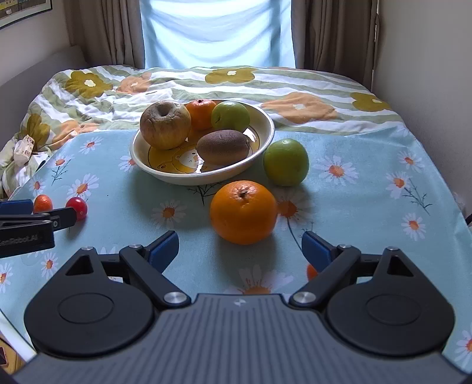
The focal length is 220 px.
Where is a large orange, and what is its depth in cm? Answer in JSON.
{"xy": [243, 211], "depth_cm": 17.8}
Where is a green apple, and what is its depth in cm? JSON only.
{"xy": [285, 162], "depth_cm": 23.1}
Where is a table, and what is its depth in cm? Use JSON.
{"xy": [368, 206], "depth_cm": 22.6}
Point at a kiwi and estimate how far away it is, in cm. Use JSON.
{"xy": [223, 146], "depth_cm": 25.8}
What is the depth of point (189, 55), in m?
1.425
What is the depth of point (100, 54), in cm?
122.8
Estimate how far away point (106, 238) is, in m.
0.209
